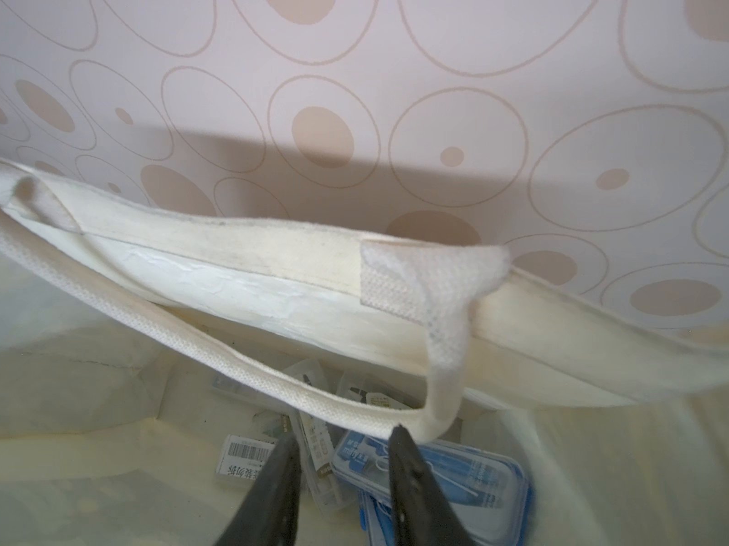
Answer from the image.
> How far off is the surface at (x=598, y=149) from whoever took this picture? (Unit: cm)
21.7
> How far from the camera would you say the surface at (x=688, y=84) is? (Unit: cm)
17.9
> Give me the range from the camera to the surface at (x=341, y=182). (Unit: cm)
29.8
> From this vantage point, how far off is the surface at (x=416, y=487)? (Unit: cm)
7.0
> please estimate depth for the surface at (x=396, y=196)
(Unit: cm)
29.5
